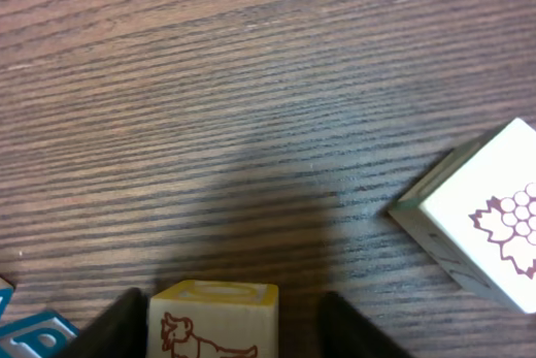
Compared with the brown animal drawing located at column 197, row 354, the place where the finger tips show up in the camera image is higher.
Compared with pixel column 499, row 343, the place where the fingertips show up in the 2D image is higher.
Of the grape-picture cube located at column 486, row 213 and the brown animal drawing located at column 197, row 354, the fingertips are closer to the brown animal drawing.
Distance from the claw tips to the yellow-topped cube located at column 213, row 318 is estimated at 1.8 cm.
